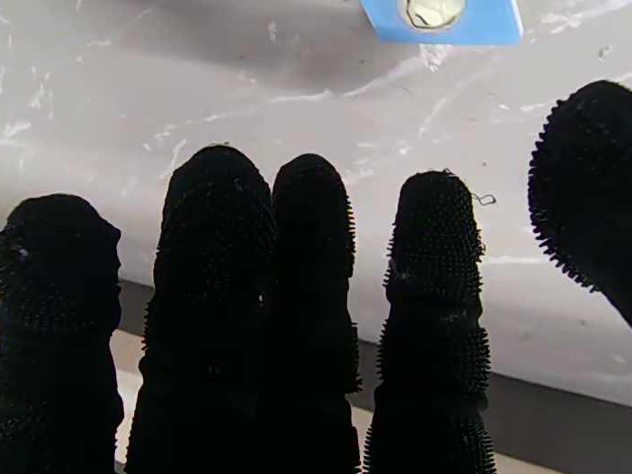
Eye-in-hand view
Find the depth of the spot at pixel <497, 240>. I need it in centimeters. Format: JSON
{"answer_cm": 21.3}
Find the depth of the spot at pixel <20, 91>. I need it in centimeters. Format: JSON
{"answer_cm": 19.8}
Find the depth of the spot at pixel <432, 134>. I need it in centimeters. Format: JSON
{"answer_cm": 16.1}
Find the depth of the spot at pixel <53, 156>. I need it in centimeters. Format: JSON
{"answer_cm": 24.8}
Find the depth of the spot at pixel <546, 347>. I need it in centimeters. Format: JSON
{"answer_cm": 31.4}
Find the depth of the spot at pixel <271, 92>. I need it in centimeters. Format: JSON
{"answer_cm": 16.1}
